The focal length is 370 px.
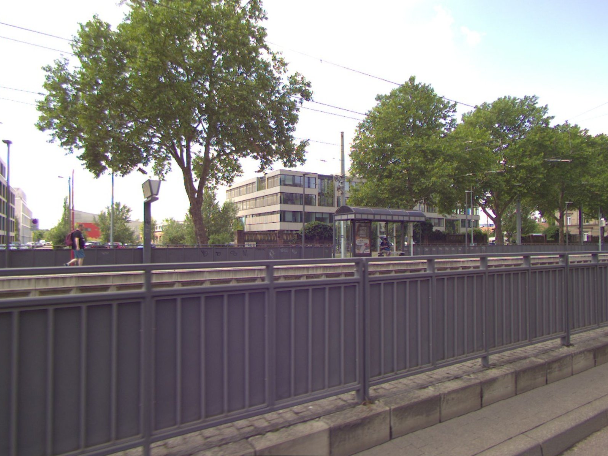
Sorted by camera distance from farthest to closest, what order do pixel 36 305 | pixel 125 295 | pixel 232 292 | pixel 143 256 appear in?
pixel 143 256 > pixel 232 292 > pixel 125 295 > pixel 36 305

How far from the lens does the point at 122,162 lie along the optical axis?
20.9 metres

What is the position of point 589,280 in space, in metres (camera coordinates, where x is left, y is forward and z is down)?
(-3.32, 4.55, 0.59)

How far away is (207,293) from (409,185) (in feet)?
91.1

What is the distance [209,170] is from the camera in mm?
28966

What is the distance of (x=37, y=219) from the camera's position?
2912cm

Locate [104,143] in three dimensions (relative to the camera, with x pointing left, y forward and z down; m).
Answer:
(12.45, 22.64, -5.07)

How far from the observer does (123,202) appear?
242 feet

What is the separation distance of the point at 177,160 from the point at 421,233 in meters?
36.9

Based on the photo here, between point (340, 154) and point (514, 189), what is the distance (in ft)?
69.3

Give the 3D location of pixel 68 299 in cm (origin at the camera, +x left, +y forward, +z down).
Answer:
(644, 989, 187)

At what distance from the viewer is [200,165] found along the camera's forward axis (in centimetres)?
3097

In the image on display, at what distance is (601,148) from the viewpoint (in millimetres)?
53137

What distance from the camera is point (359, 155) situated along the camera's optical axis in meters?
36.1

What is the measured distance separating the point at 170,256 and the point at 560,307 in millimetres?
14982

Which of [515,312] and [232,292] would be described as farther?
[232,292]

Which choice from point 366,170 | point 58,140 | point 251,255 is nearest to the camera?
point 251,255

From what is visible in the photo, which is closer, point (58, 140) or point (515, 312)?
point (515, 312)

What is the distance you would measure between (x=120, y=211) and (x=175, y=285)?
69.3 m

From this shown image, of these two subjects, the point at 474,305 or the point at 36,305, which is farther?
the point at 36,305

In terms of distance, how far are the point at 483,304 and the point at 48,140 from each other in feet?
80.0

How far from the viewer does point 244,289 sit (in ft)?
41.7

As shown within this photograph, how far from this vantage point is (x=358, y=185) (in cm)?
3965
